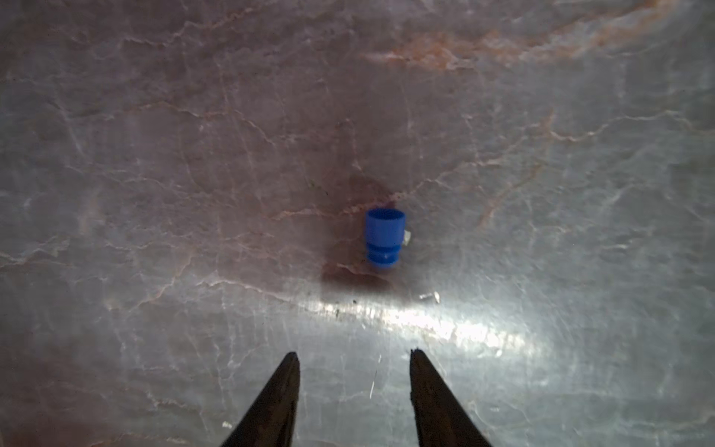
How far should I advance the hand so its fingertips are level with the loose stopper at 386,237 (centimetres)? approx. 1.9 cm
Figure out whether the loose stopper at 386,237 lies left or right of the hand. right
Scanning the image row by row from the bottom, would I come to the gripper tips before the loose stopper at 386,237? yes
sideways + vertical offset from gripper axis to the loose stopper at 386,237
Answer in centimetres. 1.1 cm right, then 4.1 cm up
